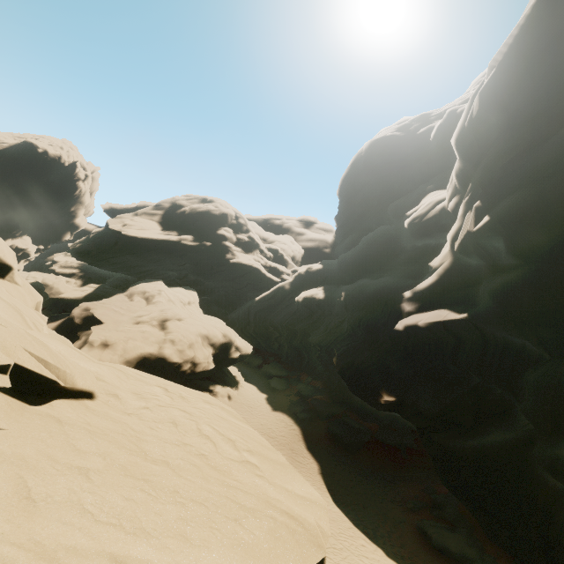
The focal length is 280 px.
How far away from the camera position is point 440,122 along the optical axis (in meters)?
45.5

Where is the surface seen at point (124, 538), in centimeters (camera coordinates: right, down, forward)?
(-173, 282, 310)

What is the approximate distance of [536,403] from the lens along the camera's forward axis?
13.2 meters

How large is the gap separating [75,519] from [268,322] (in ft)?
140

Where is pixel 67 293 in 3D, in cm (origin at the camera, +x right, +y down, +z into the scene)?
(-4078, 209, 5359)

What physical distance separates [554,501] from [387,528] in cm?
917

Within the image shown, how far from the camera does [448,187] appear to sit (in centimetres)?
2792

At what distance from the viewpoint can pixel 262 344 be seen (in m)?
48.4

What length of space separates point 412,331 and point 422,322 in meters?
2.30

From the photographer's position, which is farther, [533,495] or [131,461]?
[533,495]

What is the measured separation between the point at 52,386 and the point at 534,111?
23756 millimetres

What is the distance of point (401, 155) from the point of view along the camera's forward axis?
193 feet

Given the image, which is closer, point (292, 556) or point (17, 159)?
point (292, 556)

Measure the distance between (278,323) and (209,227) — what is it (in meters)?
20.4

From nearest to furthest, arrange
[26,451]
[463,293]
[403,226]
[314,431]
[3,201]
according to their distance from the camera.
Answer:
[26,451], [463,293], [314,431], [403,226], [3,201]

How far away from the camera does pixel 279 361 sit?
4516 cm

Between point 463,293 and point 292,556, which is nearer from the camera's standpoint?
point 292,556

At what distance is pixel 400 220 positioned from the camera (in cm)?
4384

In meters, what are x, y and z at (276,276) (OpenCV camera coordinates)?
(-1.20, -1.20, 59.06)

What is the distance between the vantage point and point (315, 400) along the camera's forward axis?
31.3 meters

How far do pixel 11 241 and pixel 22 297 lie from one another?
200 ft

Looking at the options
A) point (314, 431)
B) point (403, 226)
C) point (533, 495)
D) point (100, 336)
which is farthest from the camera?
point (403, 226)

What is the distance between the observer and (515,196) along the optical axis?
1417 cm
